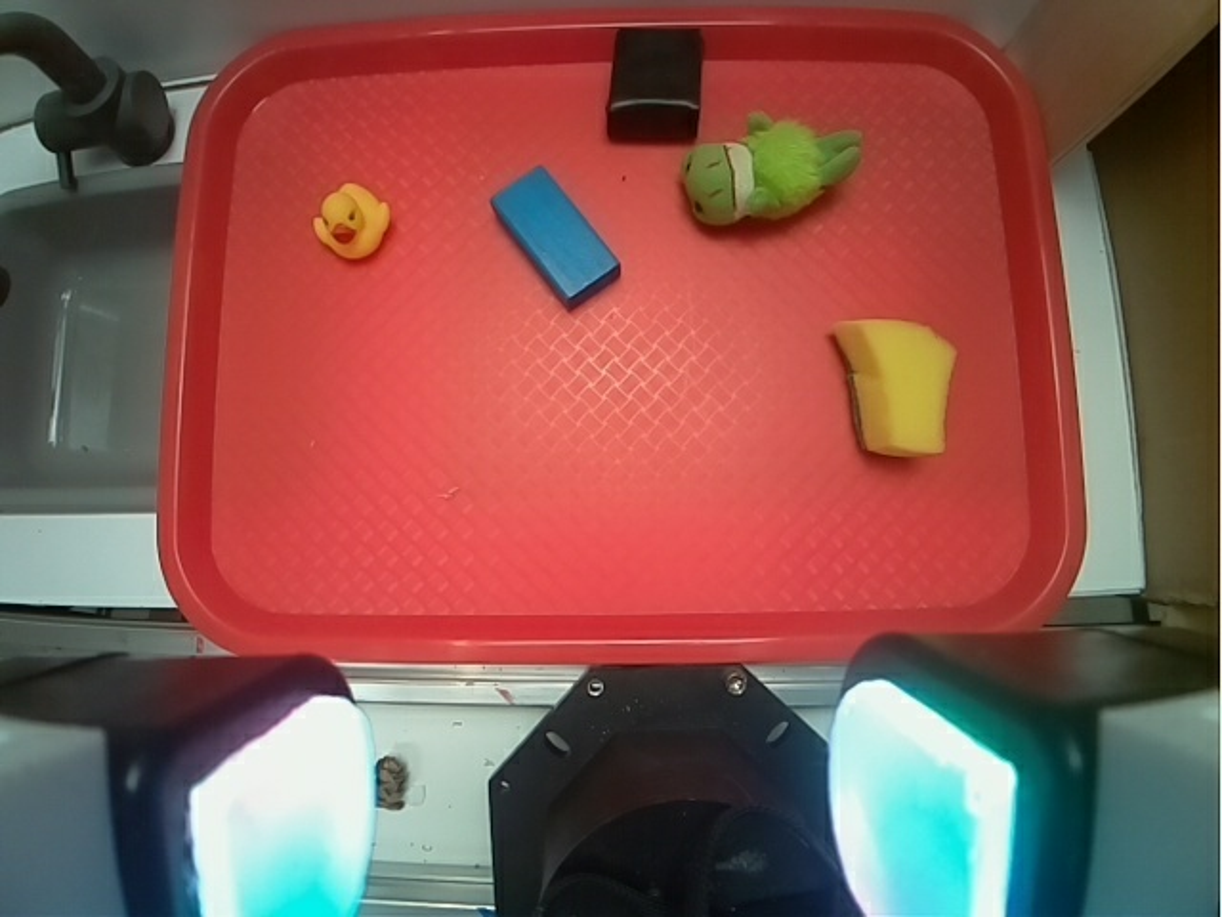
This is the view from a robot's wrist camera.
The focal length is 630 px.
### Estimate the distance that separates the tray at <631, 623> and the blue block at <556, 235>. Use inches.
7.0 in

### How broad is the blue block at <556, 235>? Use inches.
1.2 in

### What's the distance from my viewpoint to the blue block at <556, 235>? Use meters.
0.285 m

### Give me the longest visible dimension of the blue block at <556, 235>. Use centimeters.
6.5 cm

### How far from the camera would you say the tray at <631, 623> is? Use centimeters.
27.5 cm

